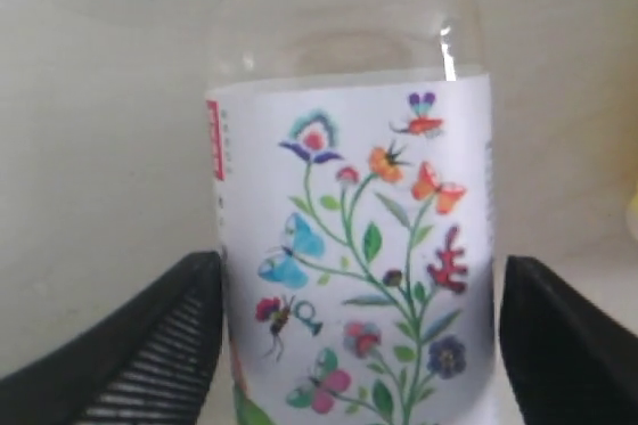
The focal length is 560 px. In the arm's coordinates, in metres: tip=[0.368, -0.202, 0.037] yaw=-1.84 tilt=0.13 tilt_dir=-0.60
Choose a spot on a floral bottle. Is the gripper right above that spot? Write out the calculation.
Floral bottle: pixel (353, 242)
Spot straight below the gripper: (369, 296)
Gap right in the picture ≈ -0.003 m
Gap up in the picture ≈ 0.015 m
Picture right, in the arm's axes = (cos(yaw), sin(yaw)) = (cos(-1.84), sin(-1.84)) = (-0.266, -0.964)
Picture up, in the arm's axes = (-sin(yaw), cos(yaw)) = (0.964, -0.266)
Move = gap right * picture right + gap up * picture up = -0.003 * (-0.266, -0.964) + 0.015 * (0.964, -0.266) = (0.015, -0.001) m
Goal = tip + move = (0.368, -0.202) + (0.015, -0.001) = (0.383, -0.203) m
Distance to move = sqrt(0.015^2 + (-0.001)^2) = 0.015 m
Lined up (within 0.02 m)? 0.015 < 0.02, so yes
